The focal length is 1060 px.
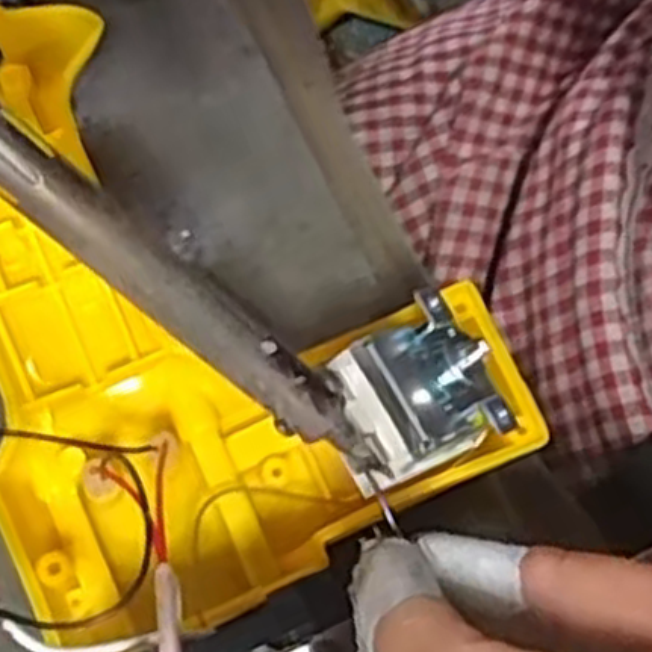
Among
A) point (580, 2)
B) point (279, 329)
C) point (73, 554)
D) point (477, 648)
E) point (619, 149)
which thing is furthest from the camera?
point (580, 2)

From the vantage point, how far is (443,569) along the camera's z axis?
19.6cm

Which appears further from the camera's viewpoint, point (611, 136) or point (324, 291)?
point (611, 136)

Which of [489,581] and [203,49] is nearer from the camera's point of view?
[489,581]

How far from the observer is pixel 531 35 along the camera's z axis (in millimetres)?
414

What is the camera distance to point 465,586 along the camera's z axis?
19.4cm

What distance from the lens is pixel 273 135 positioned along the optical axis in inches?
11.72

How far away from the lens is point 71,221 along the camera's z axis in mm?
180

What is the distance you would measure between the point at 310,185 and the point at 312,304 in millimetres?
36

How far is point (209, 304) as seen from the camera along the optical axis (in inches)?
7.50

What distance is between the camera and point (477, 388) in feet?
0.748

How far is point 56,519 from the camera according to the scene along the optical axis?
0.235 meters

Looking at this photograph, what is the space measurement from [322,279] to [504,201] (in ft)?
0.499

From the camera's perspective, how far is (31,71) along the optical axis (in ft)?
0.847

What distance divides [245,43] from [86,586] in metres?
0.160

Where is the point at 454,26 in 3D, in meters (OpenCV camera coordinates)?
(0.054, -0.126, 0.451)

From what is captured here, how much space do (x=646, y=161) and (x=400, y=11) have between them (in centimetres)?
71.2

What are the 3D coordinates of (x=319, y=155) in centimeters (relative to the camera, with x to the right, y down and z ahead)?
(-0.2, -4.7, 29.7)

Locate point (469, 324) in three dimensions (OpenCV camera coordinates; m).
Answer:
(0.034, 0.000, 0.250)

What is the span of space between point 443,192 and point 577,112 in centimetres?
5.7

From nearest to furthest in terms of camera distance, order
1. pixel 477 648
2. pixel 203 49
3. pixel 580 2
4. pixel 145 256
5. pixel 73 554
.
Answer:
pixel 477 648, pixel 145 256, pixel 73 554, pixel 203 49, pixel 580 2

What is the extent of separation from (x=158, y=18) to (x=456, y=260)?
0.493 ft
